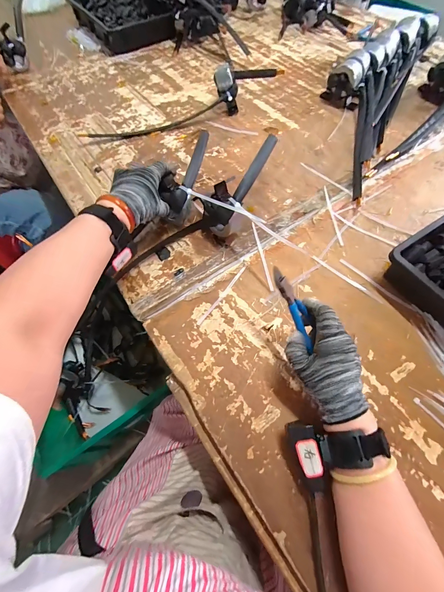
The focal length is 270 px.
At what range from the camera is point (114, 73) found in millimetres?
773

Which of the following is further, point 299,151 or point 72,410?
point 72,410

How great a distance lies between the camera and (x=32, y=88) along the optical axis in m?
0.740

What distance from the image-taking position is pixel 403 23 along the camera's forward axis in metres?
0.700

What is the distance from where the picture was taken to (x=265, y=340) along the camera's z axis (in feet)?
1.346

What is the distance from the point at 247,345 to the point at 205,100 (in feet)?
2.158

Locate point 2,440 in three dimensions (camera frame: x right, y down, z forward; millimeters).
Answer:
(-150, 99, 183)

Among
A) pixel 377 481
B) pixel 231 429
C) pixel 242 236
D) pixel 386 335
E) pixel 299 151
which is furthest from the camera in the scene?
pixel 299 151

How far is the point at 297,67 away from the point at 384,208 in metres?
0.550

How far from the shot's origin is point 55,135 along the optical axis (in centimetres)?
64.1

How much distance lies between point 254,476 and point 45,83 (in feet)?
3.497

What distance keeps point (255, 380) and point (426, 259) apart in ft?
1.110

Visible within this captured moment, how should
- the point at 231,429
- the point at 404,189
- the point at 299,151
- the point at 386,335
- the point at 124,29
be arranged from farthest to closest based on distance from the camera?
the point at 124,29, the point at 299,151, the point at 404,189, the point at 386,335, the point at 231,429

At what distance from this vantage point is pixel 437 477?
12.86 inches

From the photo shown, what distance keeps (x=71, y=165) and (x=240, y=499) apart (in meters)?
0.695

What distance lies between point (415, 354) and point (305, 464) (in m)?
0.233

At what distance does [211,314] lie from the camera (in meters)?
0.430

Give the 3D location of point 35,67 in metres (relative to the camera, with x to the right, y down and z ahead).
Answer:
(-0.555, -0.680, 0.795)

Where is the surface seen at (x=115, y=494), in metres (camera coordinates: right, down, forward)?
(-0.173, 0.322, 0.434)

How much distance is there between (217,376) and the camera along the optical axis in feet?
1.272

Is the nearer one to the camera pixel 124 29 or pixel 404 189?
pixel 404 189

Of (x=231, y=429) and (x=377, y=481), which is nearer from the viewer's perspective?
(x=377, y=481)

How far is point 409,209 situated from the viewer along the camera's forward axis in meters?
0.515
